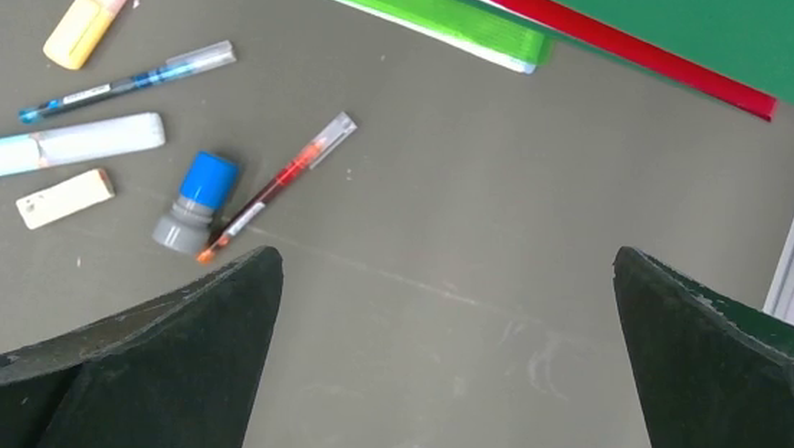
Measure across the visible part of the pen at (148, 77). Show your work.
Physical span ≈ 14.3 cm
Opposite edges: (21, 120), (232, 50)
Apparent span = sqrt((232 - 21)^2 + (120 - 50)^2) = 222 px
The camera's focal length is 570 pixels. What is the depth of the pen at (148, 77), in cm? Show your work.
Distance = focal length * physical span / apparent span = 570 * 14.3 / 222 = 36.7 cm
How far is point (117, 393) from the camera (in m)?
0.077
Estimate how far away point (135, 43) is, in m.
0.377
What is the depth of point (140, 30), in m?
0.377
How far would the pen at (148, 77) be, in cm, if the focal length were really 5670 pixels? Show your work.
Distance = focal length * physical span / apparent span = 5670 * 14.3 / 222 = 365.2 cm
